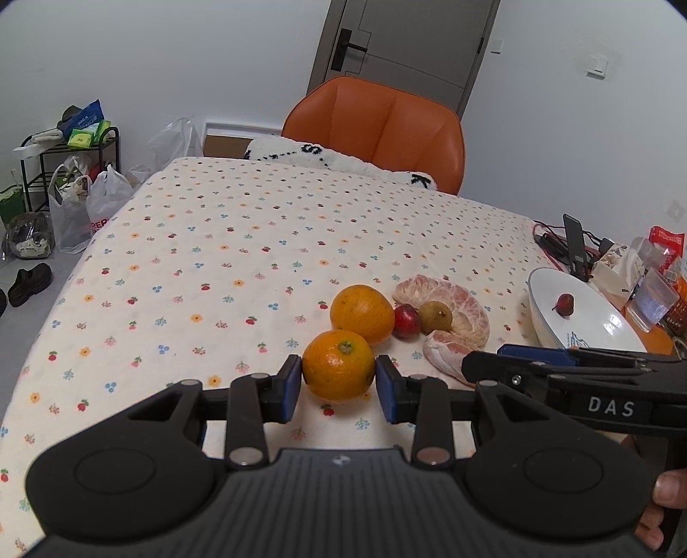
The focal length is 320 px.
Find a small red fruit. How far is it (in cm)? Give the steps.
Location: (406, 326)
Opposite edges: (406, 304), (406, 339)
Size in the image = 339 - 304 = 35 px
Physical size ≈ 2.6 cm
Distance from the camera = focal length × physical size / size in the image = 320 × 2.6 / 35 = 23.8 cm
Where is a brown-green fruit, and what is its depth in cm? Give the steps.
Location: (435, 314)
Opposite edges: (433, 301), (437, 329)
Size in the image = √((437 - 433)² + (329 - 301)²) = 28 px
Physical size ≈ 2.2 cm
Distance from the camera = focal length × physical size / size in the image = 320 × 2.2 / 28 = 25.1 cm
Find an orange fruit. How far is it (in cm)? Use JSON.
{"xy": [337, 359], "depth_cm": 14.1}
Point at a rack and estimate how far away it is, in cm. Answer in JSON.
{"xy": [98, 146], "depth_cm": 111.2}
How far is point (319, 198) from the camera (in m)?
0.39
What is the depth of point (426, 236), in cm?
38.2
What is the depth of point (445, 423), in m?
0.07
